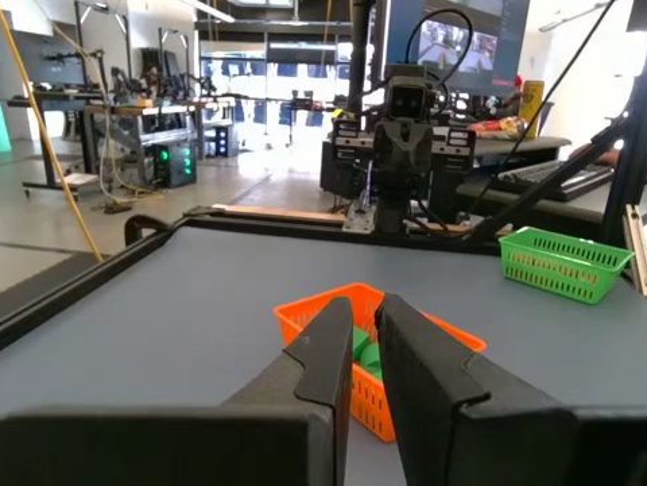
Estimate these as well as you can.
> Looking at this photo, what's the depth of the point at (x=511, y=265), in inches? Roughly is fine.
about 25 inches
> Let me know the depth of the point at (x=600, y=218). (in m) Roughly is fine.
about 0.76 metres
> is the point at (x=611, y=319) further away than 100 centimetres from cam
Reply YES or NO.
NO
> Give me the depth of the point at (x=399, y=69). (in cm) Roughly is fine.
about 60 centimetres
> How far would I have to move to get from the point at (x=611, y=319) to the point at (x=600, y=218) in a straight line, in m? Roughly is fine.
about 0.30 metres
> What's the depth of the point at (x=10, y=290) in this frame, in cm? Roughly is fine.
about 228 centimetres
